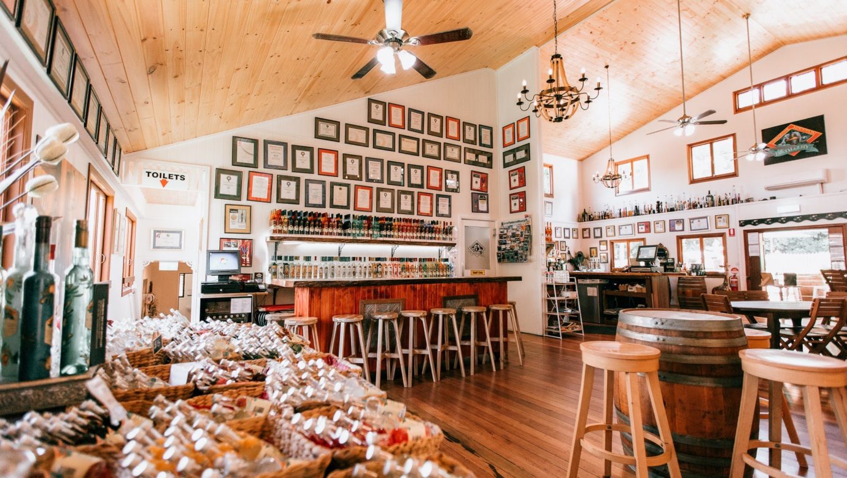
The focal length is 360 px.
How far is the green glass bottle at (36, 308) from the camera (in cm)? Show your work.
Endpoints: (42, 215), (34, 380)
Actual size ~ 39.0 cm
Size in pixels = sqrt((42 - 34)**2 + (380 - 215)**2) = 165 px
Distance from the camera = focal length * actual size / size in pixels = 360 * 39.0 / 165 = 85.1 cm
